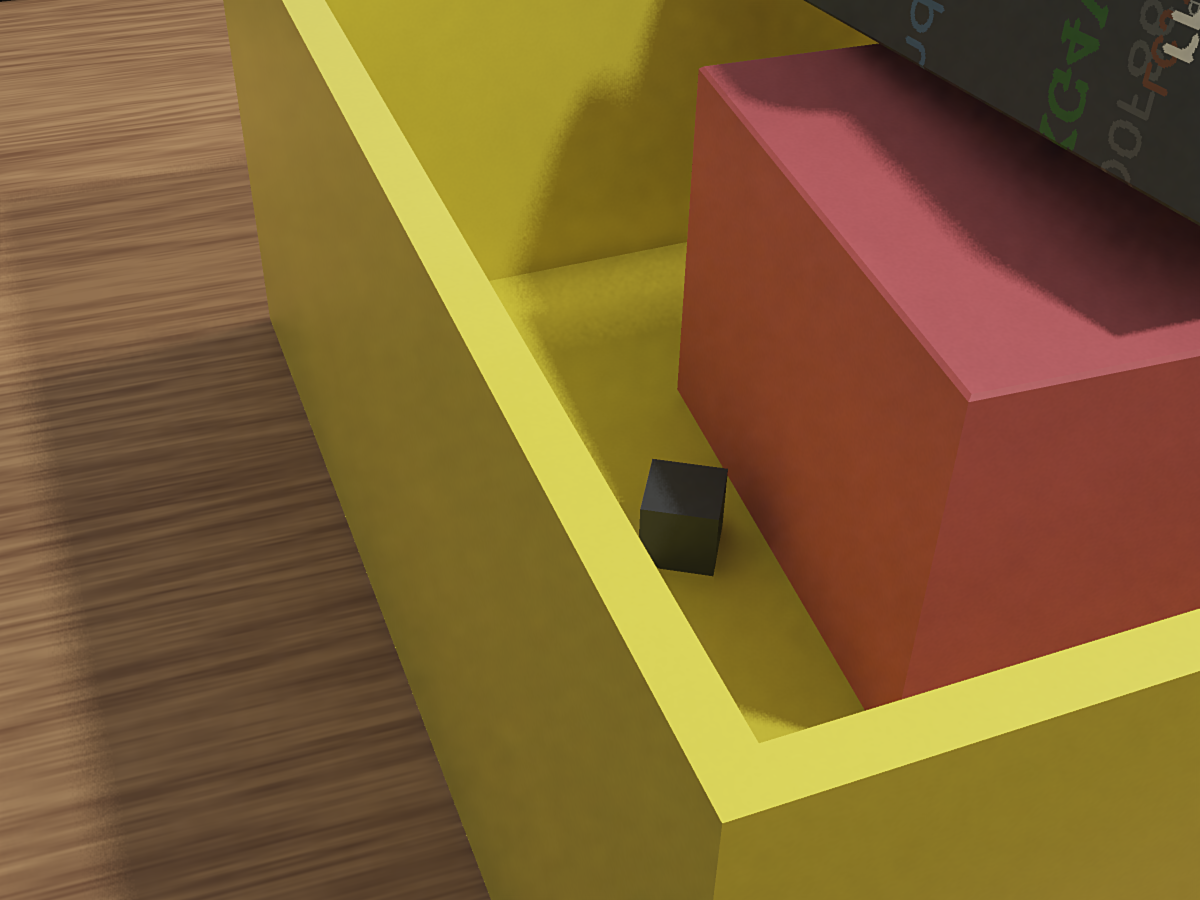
Operator: what depth is the box at column 939, row 368 at
Give it in inches. A rough figure will do.
Robot: 9in
Operator: what depth is point column 607, row 636 at
Give it in inches. A rough figure will do.
Robot: 6in
Operator: what depth is the block at column 683, row 516 at
Give it in inches. A rough figure will do.
Robot: 12in
Operator: what depth is point column 199, row 316 at
Give it in inches. A rough figure will do.
Robot: 16in
Operator: what depth is point column 1039, row 157 at
Give it in inches. A rough figure will do.
Robot: 11in
Operator: what depth is point column 835, row 529 at
Give it in inches. A rough figure will do.
Robot: 11in
Operator: Camera distance of point column 613, row 415 (inches)? A rough figure will do.
Robot: 14in
Operator: what depth is point column 1001, row 681 at
Give it in inches. A rough figure will do.
Robot: 6in
